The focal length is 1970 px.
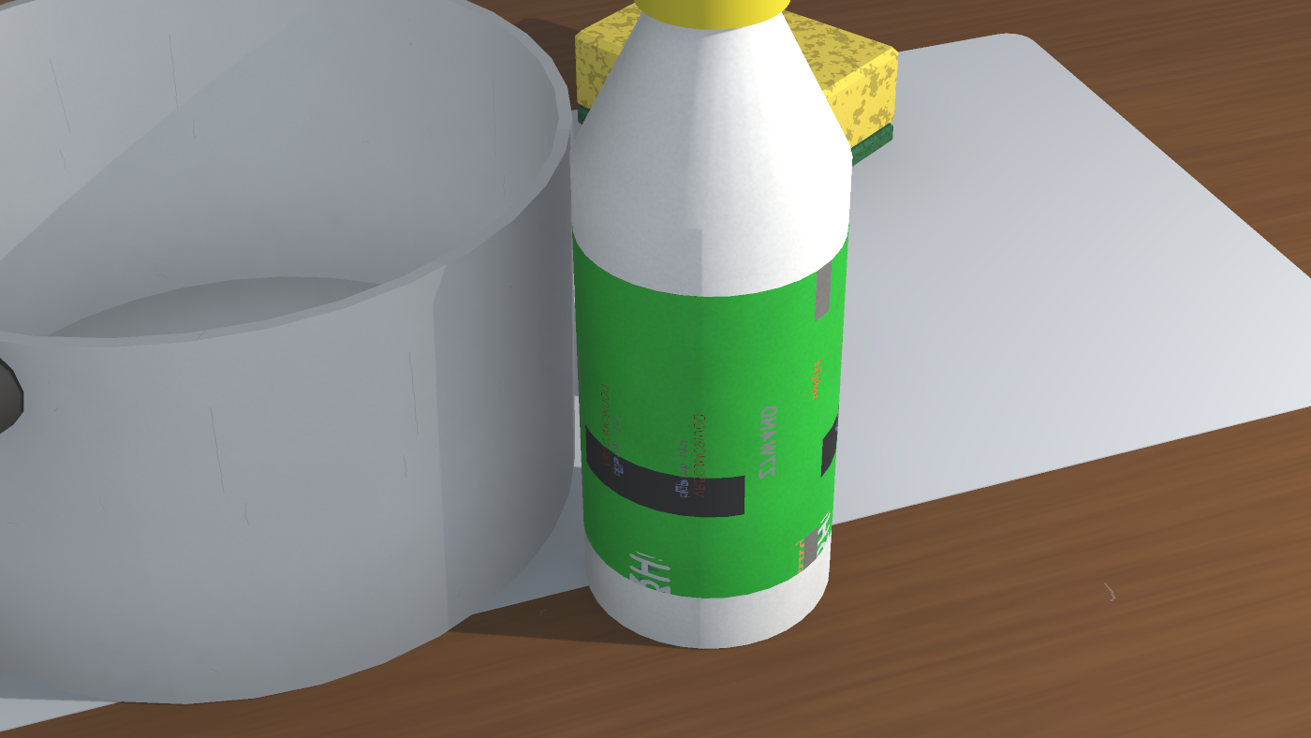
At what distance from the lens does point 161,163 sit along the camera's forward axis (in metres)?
0.525

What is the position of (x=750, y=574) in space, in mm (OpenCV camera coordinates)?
(20, 44, 423)

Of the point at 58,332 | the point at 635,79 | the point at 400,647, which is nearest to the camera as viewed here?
the point at 635,79

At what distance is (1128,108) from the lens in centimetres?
63.6

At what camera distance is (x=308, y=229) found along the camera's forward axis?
1.779ft

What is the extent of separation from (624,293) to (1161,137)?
29.2 cm

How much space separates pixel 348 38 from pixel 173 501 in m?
0.163

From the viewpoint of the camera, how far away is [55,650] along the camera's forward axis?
41.8 centimetres

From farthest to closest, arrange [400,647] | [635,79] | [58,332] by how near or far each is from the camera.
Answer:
1. [58,332]
2. [400,647]
3. [635,79]

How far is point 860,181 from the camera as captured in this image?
0.599 metres

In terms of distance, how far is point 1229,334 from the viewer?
1.742 feet

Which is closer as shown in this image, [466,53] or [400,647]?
[400,647]

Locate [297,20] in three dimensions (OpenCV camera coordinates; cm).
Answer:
(-9.2, -9.0, 50.7)

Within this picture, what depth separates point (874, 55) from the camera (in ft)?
1.955

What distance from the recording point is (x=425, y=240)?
0.532m

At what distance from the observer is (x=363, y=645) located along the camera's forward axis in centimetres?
42.6

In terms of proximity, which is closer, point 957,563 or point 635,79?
point 635,79

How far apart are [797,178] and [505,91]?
0.128 m

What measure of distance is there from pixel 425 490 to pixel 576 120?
0.244m

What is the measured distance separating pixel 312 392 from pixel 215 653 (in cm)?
6.9

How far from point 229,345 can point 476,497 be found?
7.8 cm

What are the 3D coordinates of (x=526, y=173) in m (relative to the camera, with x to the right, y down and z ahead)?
(-0.032, -0.048, 0.484)
